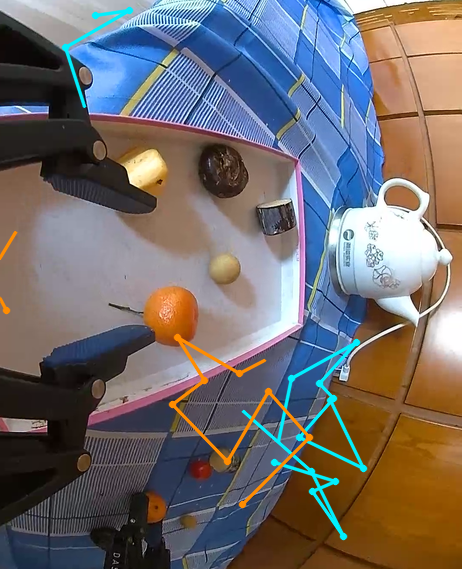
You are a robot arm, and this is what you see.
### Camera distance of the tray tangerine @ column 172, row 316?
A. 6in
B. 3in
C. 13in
A. 6in

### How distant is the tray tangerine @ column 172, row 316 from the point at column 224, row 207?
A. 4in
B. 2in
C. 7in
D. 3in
A. 4in

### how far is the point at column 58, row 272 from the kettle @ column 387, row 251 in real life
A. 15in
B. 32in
A. 15in

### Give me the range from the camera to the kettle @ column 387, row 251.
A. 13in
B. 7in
A. 13in

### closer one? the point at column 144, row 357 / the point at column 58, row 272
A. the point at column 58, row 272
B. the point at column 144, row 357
A. the point at column 58, row 272

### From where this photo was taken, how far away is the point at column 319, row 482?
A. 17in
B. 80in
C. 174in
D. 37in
A. 17in

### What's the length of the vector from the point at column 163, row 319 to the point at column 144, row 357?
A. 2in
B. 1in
A. 2in

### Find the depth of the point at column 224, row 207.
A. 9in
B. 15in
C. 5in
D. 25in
A. 9in

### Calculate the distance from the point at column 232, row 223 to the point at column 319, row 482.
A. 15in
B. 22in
B. 22in

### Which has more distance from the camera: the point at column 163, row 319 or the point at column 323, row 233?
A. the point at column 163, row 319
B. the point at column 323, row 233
B. the point at column 323, row 233

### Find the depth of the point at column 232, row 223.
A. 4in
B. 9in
B. 9in

